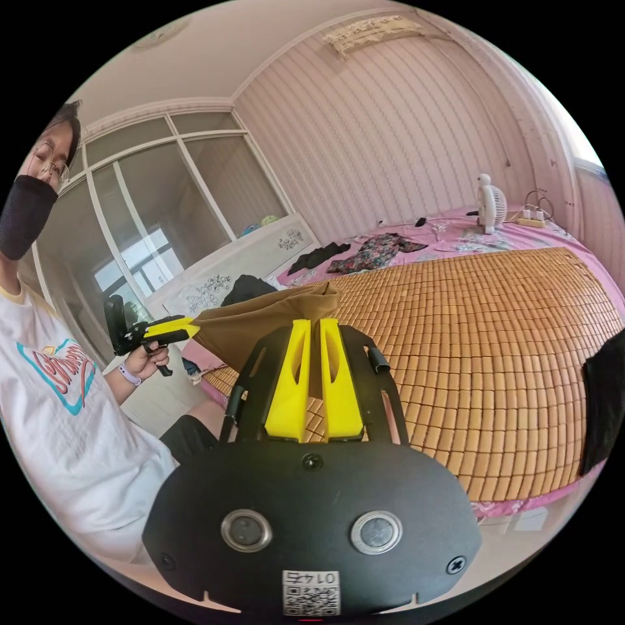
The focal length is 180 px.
Query: Give me the depth of the point at (248, 295).
Result: I'd estimate 104.7 cm.
Query: Give me the depth of the point at (453, 433).
Result: I'd estimate 20.8 cm.
Query: Give me the depth of the point at (159, 271).
Result: I'd estimate 110.3 cm.
Query: Give me the depth of the point at (232, 250).
Result: I'd estimate 138.9 cm.
Query: Give me the depth of the point at (174, 353).
Result: I'd estimate 113.0 cm.
Query: Give me the depth of the point at (437, 321).
Result: I'd estimate 41.8 cm.
Query: What's the z-distance of the point at (183, 388) from the camera?
Result: It's 114.3 cm away.
